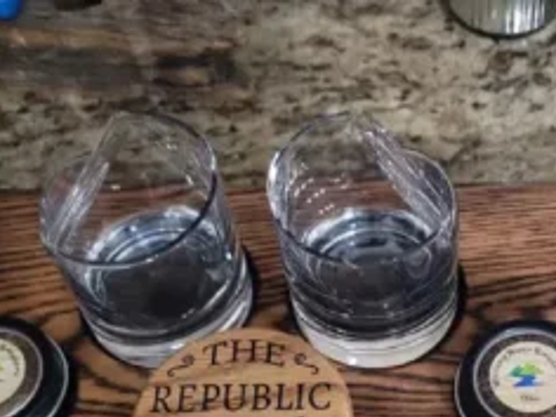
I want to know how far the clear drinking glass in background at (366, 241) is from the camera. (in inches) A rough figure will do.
31

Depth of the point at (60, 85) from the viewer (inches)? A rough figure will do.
35

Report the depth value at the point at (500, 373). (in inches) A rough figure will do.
29

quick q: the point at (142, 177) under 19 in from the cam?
No

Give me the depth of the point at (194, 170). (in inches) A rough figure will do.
32

